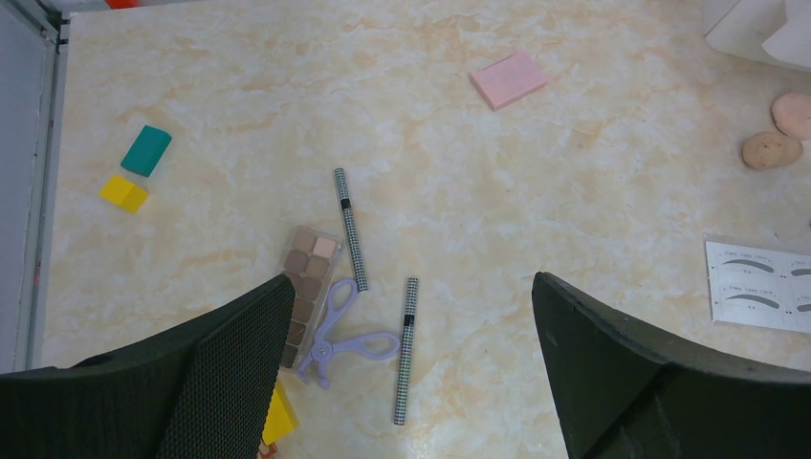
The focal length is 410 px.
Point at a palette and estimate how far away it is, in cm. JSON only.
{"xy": [314, 248], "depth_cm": 40.4}
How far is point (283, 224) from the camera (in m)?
0.411
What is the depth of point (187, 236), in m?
0.403
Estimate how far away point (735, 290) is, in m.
0.408
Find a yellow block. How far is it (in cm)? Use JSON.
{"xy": [120, 191], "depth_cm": 38.9}
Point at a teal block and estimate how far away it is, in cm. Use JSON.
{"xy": [147, 148], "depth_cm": 41.6}
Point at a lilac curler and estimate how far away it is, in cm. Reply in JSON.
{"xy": [325, 349], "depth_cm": 36.7}
